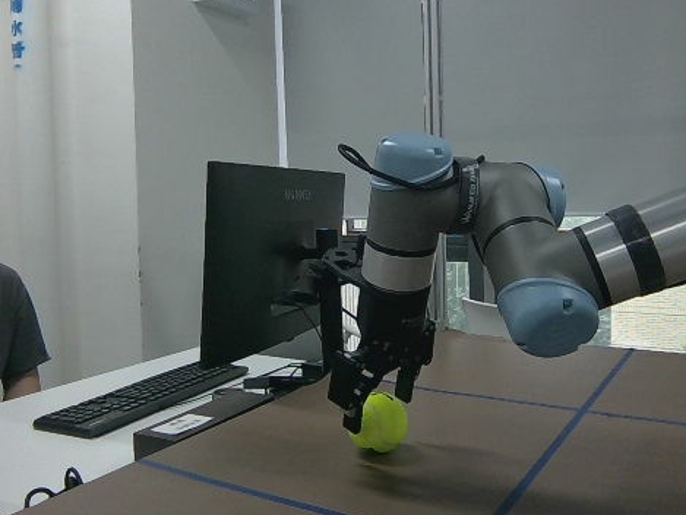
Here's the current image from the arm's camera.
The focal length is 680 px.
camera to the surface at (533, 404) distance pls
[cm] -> 92.8 cm.
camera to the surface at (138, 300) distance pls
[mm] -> 2328 mm.
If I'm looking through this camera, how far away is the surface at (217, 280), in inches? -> 40.9 in.
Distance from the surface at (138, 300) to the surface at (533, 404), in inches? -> 66.6 in.
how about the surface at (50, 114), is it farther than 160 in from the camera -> No.
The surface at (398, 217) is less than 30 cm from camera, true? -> No.
